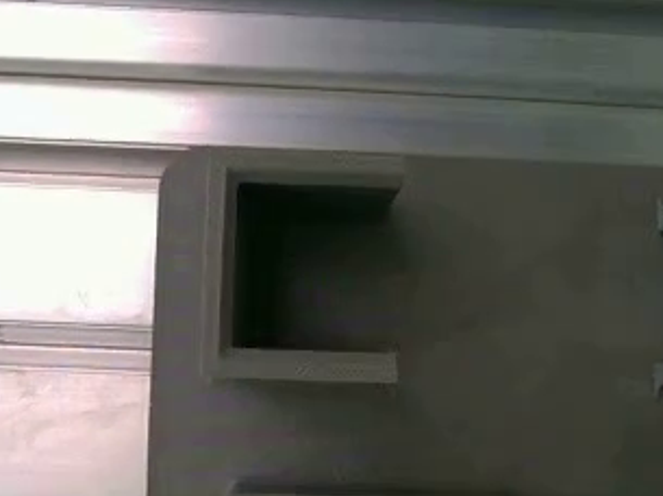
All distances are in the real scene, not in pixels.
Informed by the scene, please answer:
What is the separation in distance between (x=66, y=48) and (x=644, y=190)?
5.14 inches

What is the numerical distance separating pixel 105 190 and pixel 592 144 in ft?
0.357

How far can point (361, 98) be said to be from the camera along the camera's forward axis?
7.69 inches

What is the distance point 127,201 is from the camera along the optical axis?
190 mm

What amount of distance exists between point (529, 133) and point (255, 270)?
69mm

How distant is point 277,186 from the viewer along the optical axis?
15.0 centimetres

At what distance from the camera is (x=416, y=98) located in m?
0.196

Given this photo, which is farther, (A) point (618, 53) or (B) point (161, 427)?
(A) point (618, 53)

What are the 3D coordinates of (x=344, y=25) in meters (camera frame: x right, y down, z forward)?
(0.003, -0.049, 0.197)

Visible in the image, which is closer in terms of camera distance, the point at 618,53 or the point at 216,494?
the point at 216,494

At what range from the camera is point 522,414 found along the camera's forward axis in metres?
0.182

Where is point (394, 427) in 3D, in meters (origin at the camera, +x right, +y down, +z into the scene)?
(0.013, 0.038, 0.181)

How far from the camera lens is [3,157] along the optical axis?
19.3cm

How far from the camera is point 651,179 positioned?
0.622 ft

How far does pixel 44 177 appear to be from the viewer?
19.3 cm

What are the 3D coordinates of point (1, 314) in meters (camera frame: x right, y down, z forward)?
(-0.072, 0.015, 0.187)

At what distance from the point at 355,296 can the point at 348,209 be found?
0.021 metres

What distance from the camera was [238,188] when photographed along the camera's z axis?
0.148 meters
